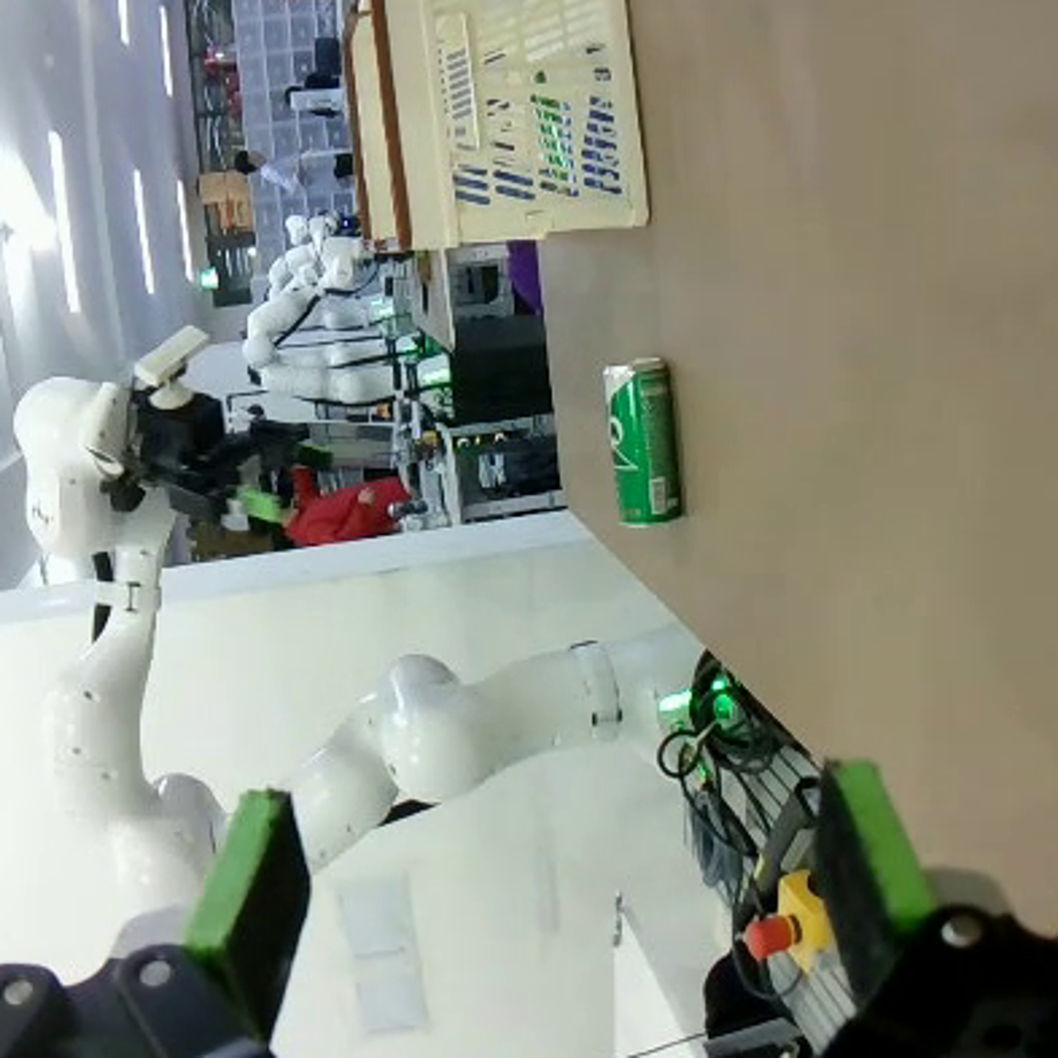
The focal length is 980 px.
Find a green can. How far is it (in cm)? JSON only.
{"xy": [639, 442], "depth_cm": 75.2}
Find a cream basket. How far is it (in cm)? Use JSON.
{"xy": [512, 84], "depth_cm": 69.1}
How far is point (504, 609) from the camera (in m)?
1.844
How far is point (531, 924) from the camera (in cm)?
200.0
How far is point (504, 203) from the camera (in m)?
0.720
